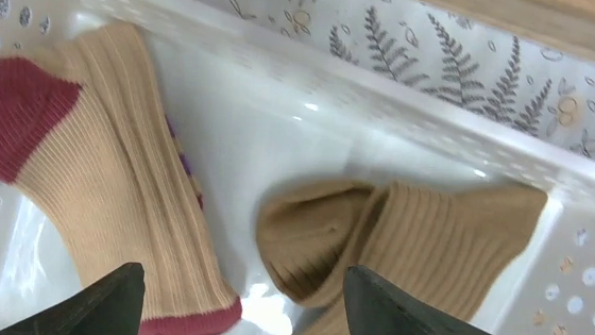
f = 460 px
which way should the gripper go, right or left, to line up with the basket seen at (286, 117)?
Right.
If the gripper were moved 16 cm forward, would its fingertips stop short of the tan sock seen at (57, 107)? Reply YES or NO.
NO.
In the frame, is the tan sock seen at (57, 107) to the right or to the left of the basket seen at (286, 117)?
Left.
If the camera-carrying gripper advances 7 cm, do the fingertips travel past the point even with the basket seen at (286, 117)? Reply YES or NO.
NO.
